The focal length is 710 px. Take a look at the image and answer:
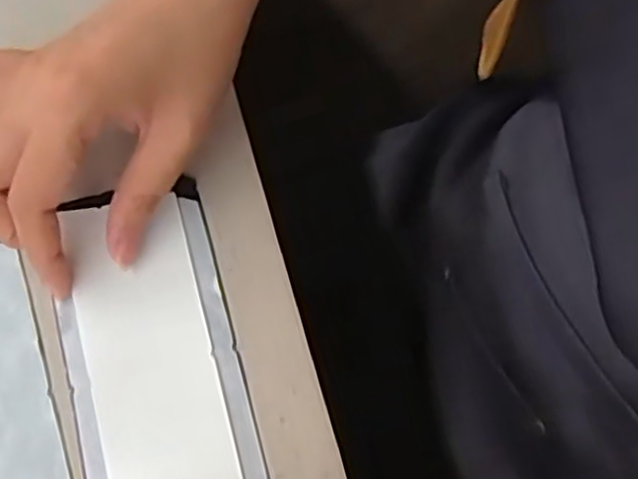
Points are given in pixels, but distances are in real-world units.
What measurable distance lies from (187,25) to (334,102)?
0.372 meters

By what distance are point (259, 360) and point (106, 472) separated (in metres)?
0.076

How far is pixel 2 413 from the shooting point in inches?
10.69

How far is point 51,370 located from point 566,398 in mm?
246

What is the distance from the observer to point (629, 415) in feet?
1.124

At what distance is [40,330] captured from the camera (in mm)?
285

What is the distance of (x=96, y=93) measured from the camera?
247 millimetres

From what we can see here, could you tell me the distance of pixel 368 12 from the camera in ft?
2.082

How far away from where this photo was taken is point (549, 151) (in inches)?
15.64

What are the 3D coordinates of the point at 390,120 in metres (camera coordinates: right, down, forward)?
(0.056, -0.097, 0.622)

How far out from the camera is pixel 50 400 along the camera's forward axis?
0.275 meters

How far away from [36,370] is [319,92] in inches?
16.18

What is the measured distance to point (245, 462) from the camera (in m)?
0.272

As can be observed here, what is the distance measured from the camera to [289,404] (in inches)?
10.98

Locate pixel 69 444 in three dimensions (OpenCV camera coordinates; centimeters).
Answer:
(-10.1, 8.3, 27.0)

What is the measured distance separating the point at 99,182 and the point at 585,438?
0.858ft

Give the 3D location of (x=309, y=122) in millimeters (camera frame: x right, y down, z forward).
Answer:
(-12, -98, 625)

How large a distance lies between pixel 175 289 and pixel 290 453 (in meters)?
0.082
